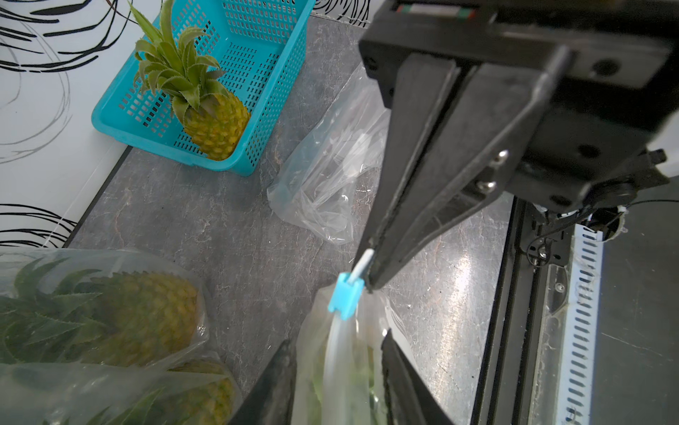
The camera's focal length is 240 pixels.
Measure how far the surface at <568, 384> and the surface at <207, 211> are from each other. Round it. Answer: 60 cm
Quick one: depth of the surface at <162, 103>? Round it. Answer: 45 cm
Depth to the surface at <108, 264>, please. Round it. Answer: 26 cm
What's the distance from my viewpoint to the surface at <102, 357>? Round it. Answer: 22 cm
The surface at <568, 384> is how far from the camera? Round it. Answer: 32 cm
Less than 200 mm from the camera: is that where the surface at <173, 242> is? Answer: no
